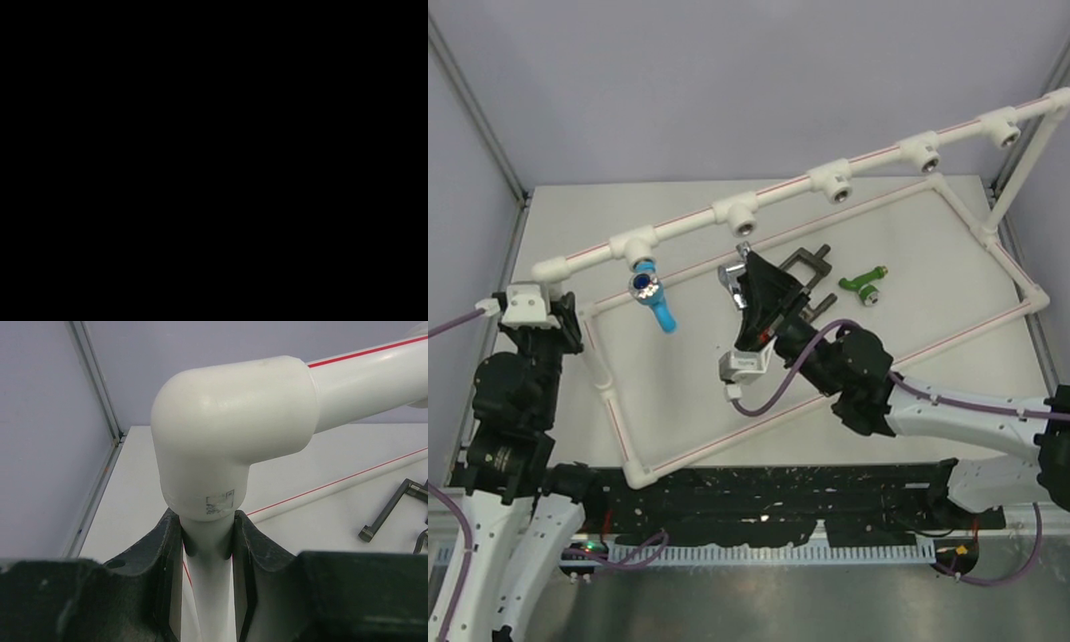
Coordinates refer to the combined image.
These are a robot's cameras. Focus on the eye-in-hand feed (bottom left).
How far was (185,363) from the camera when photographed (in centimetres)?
60.7

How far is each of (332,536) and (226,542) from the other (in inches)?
16.19

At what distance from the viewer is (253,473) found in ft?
1.93

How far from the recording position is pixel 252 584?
2.69 inches

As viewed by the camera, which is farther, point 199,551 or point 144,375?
point 144,375

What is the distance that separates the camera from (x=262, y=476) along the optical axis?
58.3cm

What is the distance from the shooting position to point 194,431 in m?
0.08

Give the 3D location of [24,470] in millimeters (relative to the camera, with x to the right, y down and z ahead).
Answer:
(-312, -20, 426)

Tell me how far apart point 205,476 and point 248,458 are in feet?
0.05

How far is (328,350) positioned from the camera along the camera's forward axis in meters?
0.57

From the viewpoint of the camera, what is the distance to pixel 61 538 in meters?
0.52

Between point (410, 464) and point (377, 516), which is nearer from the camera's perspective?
point (377, 516)

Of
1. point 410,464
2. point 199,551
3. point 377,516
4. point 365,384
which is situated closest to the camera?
point 365,384

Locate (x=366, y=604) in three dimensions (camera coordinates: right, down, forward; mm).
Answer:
(18, 14, 31)

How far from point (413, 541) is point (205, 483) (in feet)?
1.72

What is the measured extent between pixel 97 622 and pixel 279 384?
81mm

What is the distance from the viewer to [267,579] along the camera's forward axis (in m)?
0.05
